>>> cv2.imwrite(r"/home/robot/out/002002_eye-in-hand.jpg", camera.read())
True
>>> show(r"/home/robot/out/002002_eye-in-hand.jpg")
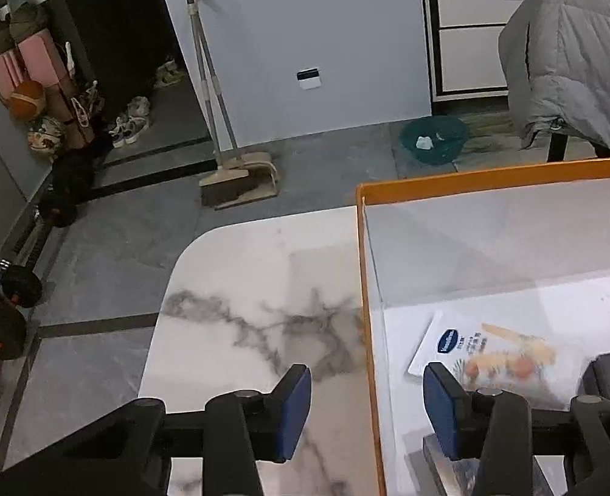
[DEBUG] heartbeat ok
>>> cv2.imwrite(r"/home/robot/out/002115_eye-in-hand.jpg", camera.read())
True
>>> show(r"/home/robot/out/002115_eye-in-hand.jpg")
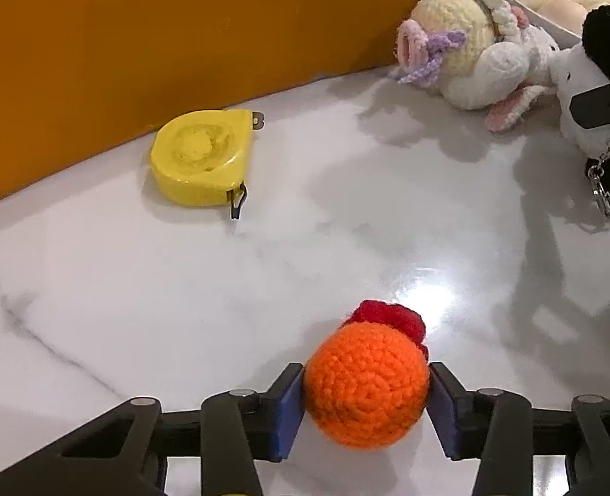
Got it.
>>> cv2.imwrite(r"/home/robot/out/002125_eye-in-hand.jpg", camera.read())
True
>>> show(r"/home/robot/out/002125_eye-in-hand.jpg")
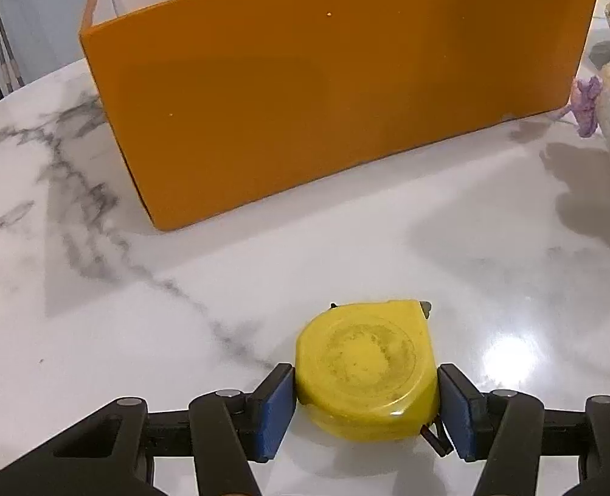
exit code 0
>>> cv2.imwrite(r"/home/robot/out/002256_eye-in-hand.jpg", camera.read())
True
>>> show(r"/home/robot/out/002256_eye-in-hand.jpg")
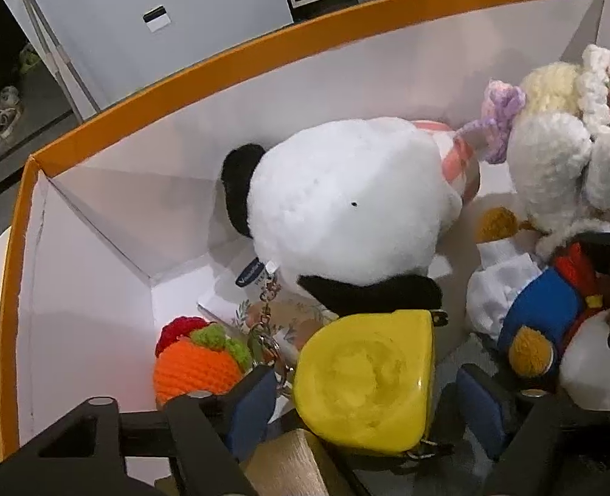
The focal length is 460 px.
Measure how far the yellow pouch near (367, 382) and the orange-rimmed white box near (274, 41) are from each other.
0.14 m.

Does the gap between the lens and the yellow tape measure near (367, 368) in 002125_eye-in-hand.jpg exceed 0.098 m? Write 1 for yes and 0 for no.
1

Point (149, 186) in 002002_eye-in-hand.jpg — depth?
2.05 m.

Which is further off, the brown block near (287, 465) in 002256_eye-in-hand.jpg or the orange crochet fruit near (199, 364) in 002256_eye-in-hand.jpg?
The orange crochet fruit.

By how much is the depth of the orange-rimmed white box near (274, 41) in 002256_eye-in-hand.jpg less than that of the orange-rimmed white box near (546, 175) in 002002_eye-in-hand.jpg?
0.09 m.

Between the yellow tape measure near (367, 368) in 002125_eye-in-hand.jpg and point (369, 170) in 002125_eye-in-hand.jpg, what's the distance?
0.14 m.

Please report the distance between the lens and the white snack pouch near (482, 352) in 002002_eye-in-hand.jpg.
0.28 m.

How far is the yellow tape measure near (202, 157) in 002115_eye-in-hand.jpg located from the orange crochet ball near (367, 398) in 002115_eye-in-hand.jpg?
0.14 m.

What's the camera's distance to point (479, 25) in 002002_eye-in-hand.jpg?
1.54 m.

